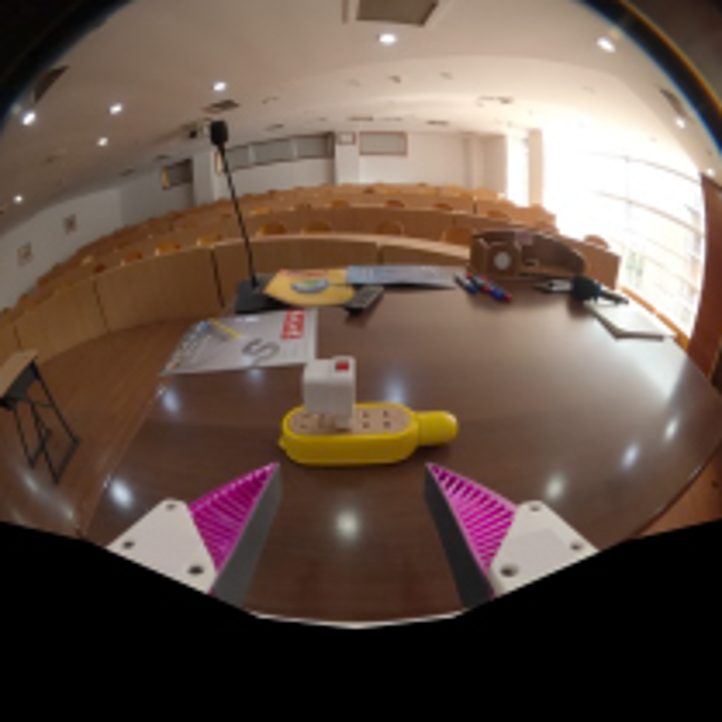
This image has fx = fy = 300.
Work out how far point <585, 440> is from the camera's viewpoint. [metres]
The camera is 0.289 metres from point <585, 440>.
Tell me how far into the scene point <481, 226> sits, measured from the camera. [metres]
Close to 2.692 metres.
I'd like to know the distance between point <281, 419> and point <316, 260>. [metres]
I get 2.161 metres.
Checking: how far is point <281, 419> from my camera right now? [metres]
I'd estimate 0.355 metres.
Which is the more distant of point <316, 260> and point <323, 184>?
Farther: point <323, 184>
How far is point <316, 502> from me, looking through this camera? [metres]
I'd say 0.258 metres.
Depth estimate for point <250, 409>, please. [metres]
Its depth is about 0.372 metres.
